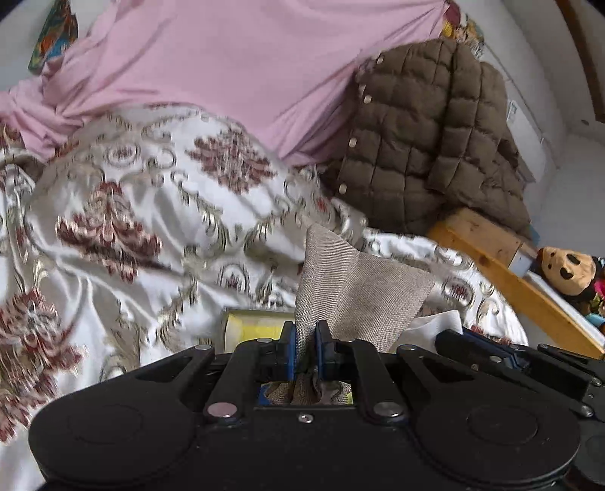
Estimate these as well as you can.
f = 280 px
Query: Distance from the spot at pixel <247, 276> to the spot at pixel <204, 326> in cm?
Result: 13.6 cm
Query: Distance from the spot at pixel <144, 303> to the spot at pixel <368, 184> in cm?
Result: 60.1 cm
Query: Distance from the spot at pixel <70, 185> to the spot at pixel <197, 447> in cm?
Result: 43.4 cm
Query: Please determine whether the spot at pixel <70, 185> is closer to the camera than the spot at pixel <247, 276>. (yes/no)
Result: Yes
